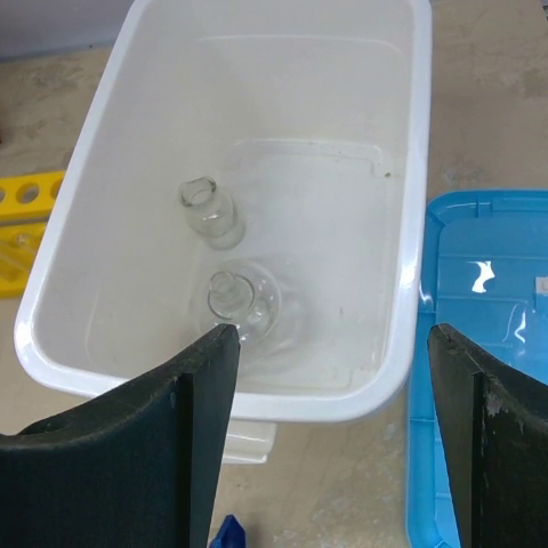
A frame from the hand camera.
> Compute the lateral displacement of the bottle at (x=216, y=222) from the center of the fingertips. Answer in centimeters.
left by 10.8
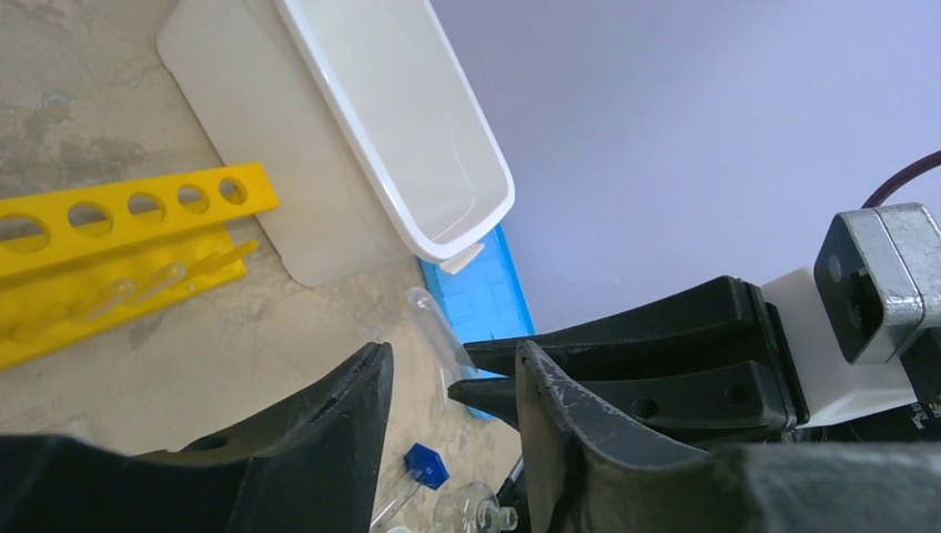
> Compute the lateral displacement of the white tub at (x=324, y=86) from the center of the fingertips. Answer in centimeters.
left by 10.4
